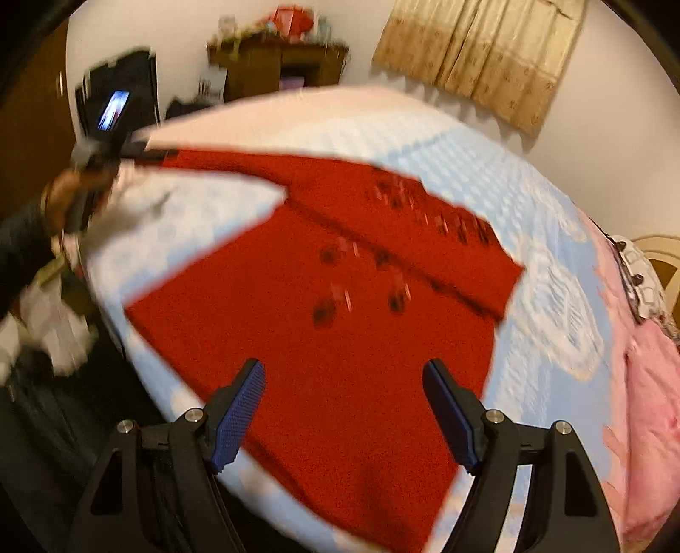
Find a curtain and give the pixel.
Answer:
(481,54)

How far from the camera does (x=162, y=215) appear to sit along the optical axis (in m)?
0.310

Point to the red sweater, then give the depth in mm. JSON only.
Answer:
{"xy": [340, 323], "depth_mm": 260}

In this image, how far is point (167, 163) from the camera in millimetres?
381

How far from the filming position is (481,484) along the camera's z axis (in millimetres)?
45

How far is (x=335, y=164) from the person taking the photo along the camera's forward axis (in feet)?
1.547

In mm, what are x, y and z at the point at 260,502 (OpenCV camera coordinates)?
(-62, 159, 144)

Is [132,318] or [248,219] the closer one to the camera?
[132,318]

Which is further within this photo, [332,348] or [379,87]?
[379,87]

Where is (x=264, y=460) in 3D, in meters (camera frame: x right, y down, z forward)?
(-0.058, 0.126, 0.160)

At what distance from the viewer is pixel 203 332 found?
0.707 ft

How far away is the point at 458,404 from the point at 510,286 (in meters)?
0.370

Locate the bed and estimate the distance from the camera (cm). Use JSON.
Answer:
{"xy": [531, 238], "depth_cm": 50.0}

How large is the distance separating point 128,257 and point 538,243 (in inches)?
31.43

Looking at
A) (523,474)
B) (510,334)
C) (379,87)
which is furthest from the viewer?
(379,87)

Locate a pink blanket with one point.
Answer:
[646,404]

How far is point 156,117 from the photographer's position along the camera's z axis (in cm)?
118.6

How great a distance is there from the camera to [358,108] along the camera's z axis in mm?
764

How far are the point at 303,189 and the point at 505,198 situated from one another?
56.3cm

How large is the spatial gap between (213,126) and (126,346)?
0.596 meters

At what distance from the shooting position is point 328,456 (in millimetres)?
170
